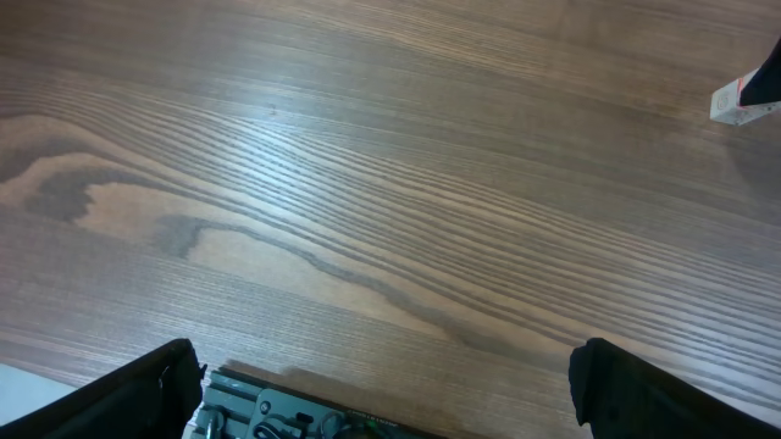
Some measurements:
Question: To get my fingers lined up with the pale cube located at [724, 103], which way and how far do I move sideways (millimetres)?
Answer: right: 311 millimetres

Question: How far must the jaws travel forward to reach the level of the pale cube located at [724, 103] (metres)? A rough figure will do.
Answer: 0.31 metres

